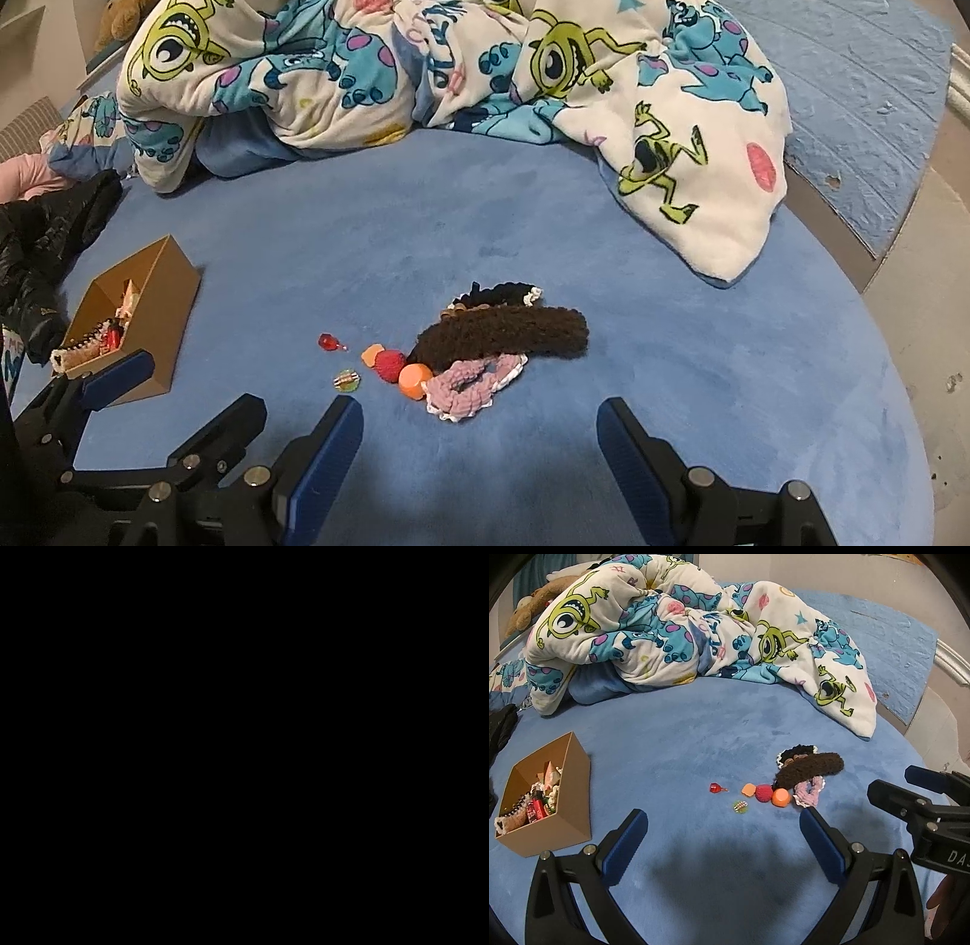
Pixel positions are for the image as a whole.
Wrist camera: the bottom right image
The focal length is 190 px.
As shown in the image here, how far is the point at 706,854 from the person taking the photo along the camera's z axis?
0.646 feet

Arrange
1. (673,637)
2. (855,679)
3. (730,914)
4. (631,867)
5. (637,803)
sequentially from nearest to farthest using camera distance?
1. (730,914)
2. (631,867)
3. (637,803)
4. (855,679)
5. (673,637)

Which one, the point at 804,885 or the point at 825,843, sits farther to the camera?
the point at 804,885

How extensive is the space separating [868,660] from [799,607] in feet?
1.13

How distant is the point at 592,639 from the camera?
1.048 ft

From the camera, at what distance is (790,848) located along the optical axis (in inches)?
7.75

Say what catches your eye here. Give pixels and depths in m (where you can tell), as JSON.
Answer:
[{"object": "plush toy", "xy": [531, 605]}, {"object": "red ball", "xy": [763, 792], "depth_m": 0.240}, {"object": "brown cardboard box", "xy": [565, 824]}, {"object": "green clip", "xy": [740, 806], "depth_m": 0.237}, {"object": "dark brown fuzzy hair band", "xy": [809, 769]}, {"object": "bunched cartoon-print blanket", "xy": [684, 629], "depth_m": 0.444}]

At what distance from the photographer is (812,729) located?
0.35m

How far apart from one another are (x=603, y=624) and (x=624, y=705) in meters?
0.25

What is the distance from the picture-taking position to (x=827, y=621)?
0.49 m

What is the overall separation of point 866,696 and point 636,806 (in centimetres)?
53.6

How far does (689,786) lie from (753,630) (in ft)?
1.84

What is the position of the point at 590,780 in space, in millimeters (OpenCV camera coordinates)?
(-244, 45, 271)

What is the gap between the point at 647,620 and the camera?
1.367ft

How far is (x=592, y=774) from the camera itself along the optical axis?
0.28 meters

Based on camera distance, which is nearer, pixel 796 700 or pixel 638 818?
pixel 638 818

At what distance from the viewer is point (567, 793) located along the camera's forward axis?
0.18 m

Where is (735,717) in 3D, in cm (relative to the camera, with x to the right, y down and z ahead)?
(2.2, -8.1, 38.8)
